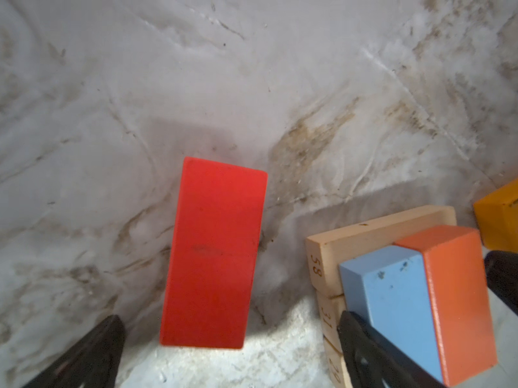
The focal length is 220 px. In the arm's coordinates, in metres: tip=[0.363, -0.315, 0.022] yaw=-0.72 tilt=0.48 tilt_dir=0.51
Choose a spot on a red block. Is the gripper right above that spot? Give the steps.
Red block: pixel (211, 255)
Where the gripper would land: (231, 330)
Error right in the picture ~ -0.010 m
Error up in the picture ~ 0.034 m
Picture right, in the arm's axes = (cos(yaw), sin(yaw)) = (cos(-0.72), sin(-0.72)) = (0.752, -0.659)
Picture up, in the arm's axes = (-sin(yaw), cos(yaw)) = (0.659, 0.752)
Move = error right * picture right + error up * picture up = -0.010 * (0.752, -0.659) + 0.034 * (0.659, 0.752) = (0.015, 0.032) m
Target = tip + move = (0.363, -0.315) + (0.015, 0.032) = (0.378, -0.283) m
Length of the move = sqrt(0.015**2 + 0.032**2) = 0.035 m
Lined up (within 0.02 m)? 0.035 >= 0.02, so no
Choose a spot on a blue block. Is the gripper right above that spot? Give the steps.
Blue block: pixel (396, 302)
Where the gripper would land: (231, 330)
Error right in the picture ~ 0.067 m
Error up in the picture ~ 0.012 m
Picture right, in the arm's axes = (cos(yaw), sin(yaw)) = (cos(-0.72), sin(-0.72)) = (0.752, -0.659)
Picture up, in the arm's axes = (-sin(yaw), cos(yaw)) = (0.659, 0.752)
Move = error right * picture right + error up * picture up = 0.067 * (0.752, -0.659) + 0.012 * (0.659, 0.752) = (0.058, -0.035) m
Target = tip + move = (0.363, -0.315) + (0.058, -0.035) = (0.421, -0.350) m
Length of the move = sqrt(0.058**2 + (-0.035)**2) = 0.068 m
Lined up (within 0.02 m)? 0.068 >= 0.02, so no
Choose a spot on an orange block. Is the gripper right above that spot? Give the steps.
Orange block: pixel (454, 302)
Where the gripper would land: (231, 330)
Error right in the picture ~ 0.096 m
Error up in the picture ~ 0.010 m
Picture right, in the arm's axes = (cos(yaw), sin(yaw)) = (cos(-0.72), sin(-0.72)) = (0.752, -0.659)
Picture up, in the arm's axes = (-sin(yaw), cos(yaw)) = (0.659, 0.752)
Move = error right * picture right + error up * picture up = 0.096 * (0.752, -0.659) + 0.010 * (0.659, 0.752) = (0.079, -0.056) m
Target = tip + move = (0.363, -0.315) + (0.079, -0.056) = (0.442, -0.371) m
Length of the move = sqrt(0.079**2 + (-0.056)**2) = 0.097 m
Lined up (within 0.02 m)? 0.097 >= 0.02, so no
